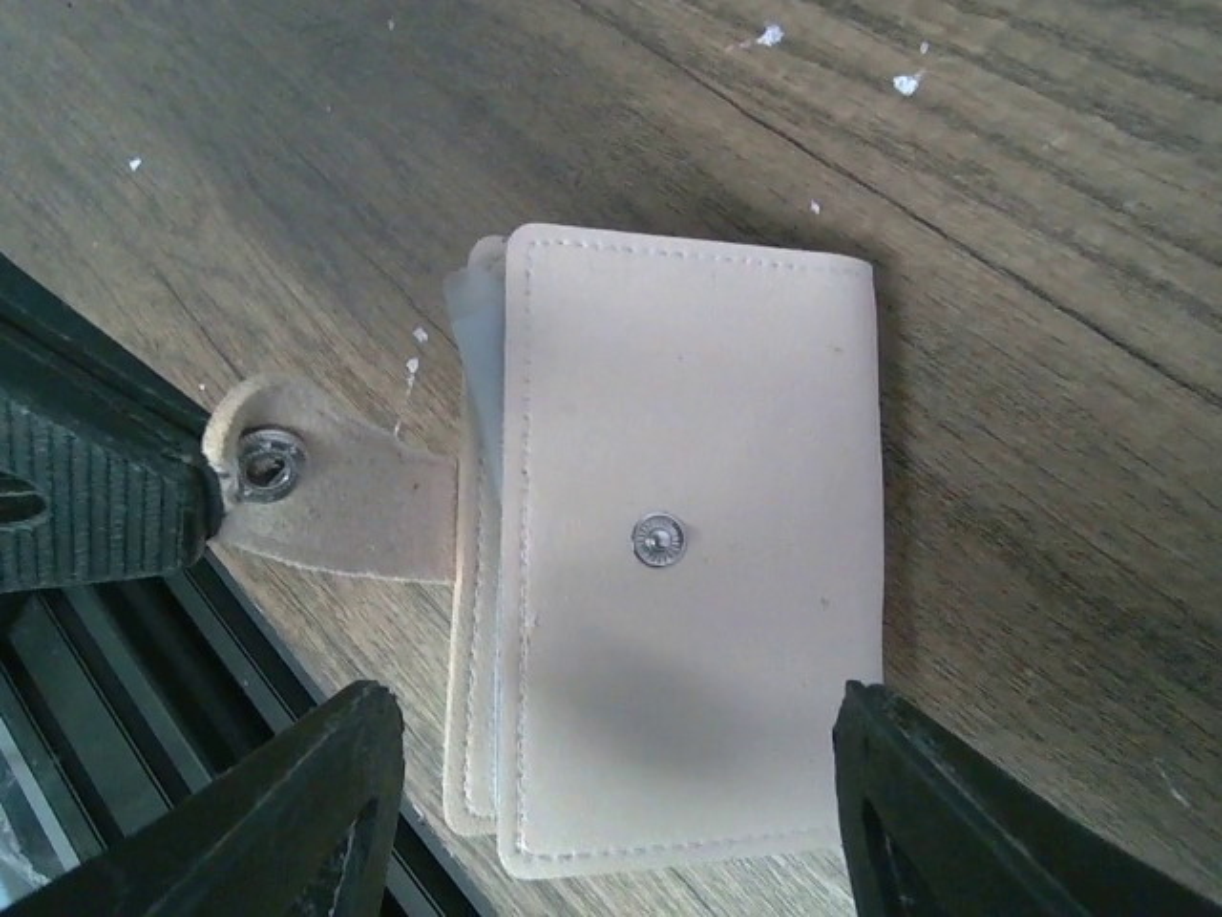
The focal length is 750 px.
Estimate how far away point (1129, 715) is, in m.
0.128
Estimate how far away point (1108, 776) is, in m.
0.129
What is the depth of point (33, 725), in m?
0.240
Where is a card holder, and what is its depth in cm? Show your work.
Pixel: (669, 568)
Edge pixels: (659, 239), (659, 866)
Size in the image = 866 − 239 = 627 px
True size ≈ 10.4 cm
Depth = focal length × true size / size in the image = 750 × 10.4 / 627 = 12.4 cm
